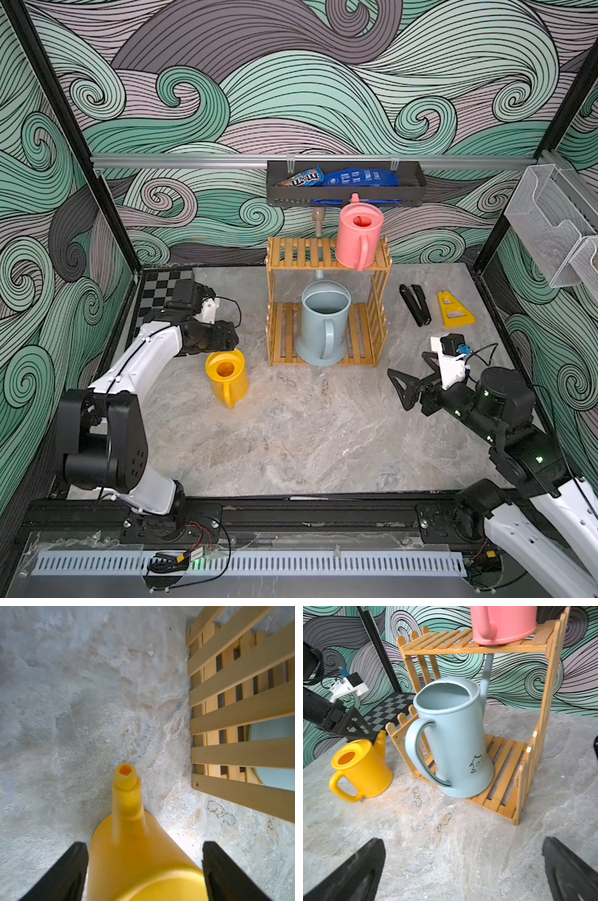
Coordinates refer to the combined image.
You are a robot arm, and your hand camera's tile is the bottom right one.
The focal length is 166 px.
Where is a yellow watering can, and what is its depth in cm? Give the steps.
Location: (362, 769)
Opposite edges: (352, 741), (368, 797)
Span in the image = √((368 − 352)² + (797 − 741)²) = 58 px
Real span ≈ 14.2 cm
Depth = focal length × real span / span in the image = 166 × 14.2 / 58 = 40.6 cm
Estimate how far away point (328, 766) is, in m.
0.562
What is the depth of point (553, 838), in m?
0.092
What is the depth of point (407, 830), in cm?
36.7
